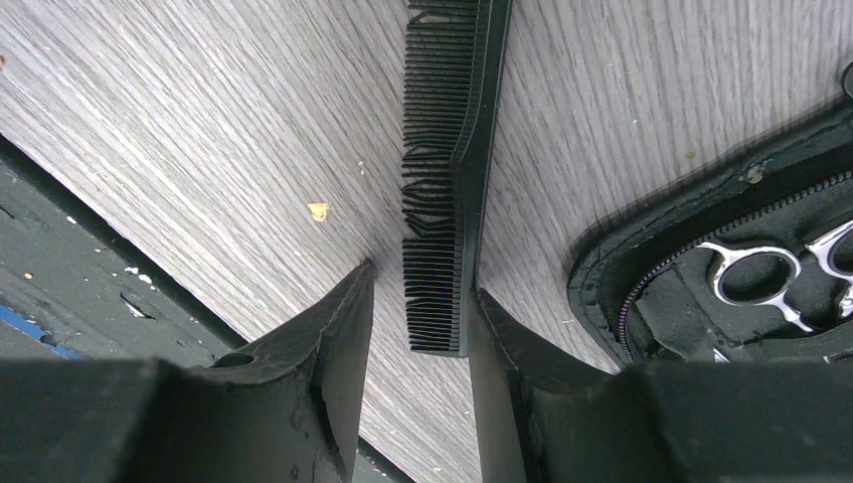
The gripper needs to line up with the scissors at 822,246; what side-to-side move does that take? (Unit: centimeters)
11.8 to the right

